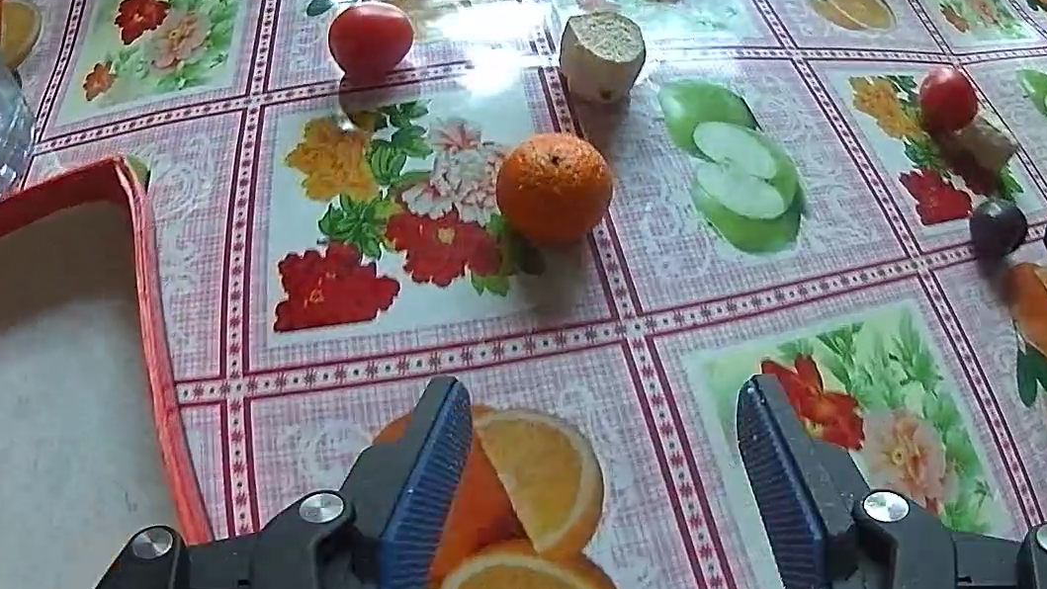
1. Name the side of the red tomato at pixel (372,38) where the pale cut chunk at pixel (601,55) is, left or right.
Right
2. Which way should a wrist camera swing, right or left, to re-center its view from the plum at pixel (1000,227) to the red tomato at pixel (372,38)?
Left
